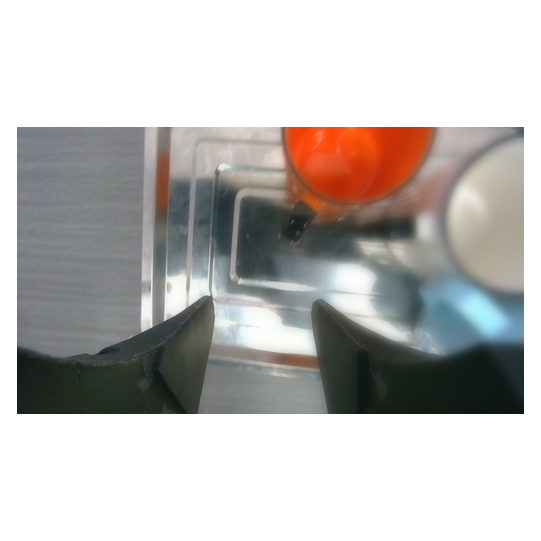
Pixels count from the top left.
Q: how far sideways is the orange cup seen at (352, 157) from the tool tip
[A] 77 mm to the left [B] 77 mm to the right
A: [B] 77 mm to the right
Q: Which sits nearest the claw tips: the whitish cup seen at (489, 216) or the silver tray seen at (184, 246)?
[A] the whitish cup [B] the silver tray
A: [B] the silver tray
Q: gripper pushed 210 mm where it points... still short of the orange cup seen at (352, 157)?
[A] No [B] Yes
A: [A] No
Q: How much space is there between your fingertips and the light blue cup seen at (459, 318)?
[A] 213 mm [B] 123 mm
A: [B] 123 mm
